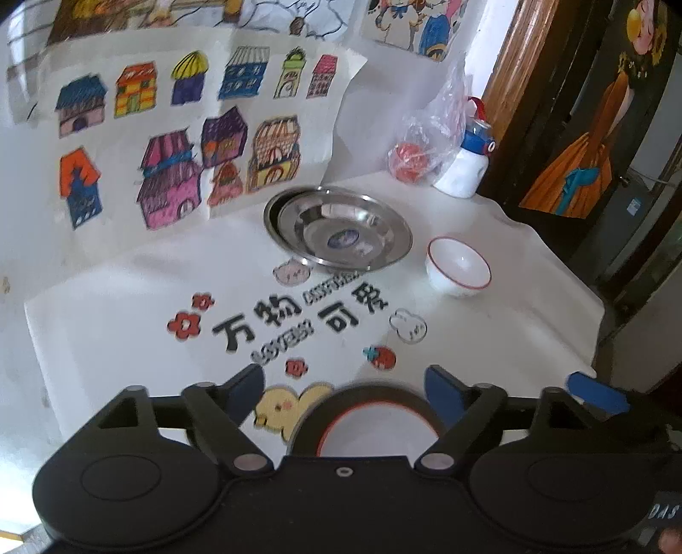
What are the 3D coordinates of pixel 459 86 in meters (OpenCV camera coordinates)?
(0.198, -0.354, 0.434)

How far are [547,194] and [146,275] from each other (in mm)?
1127

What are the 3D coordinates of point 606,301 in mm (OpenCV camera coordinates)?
(1941, 57, 1767)

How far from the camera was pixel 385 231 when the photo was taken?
395 mm

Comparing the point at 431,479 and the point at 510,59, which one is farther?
the point at 510,59

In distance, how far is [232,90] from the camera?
0.270m

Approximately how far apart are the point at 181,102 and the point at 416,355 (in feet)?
1.127

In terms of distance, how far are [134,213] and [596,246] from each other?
211.5cm

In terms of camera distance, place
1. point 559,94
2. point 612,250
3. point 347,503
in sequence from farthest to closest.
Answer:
1. point 612,250
2. point 559,94
3. point 347,503

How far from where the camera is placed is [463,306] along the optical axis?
1.228ft

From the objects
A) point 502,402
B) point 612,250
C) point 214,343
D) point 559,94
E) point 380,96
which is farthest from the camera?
point 612,250

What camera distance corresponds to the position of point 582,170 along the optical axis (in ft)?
2.763

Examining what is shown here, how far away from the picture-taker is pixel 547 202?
92.3cm

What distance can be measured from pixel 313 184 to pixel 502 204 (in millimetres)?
654

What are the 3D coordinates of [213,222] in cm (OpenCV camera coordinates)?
(-16.1, -8.8, 36.3)

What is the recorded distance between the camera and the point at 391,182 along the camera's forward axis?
0.551m

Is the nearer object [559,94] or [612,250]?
[559,94]

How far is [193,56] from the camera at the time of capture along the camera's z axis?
0.691 feet

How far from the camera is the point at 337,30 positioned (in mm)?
293

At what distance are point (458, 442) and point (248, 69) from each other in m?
0.361

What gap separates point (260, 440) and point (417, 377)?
0.507 feet

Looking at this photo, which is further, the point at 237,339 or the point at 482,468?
the point at 237,339

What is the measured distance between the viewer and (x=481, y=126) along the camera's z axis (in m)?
0.489
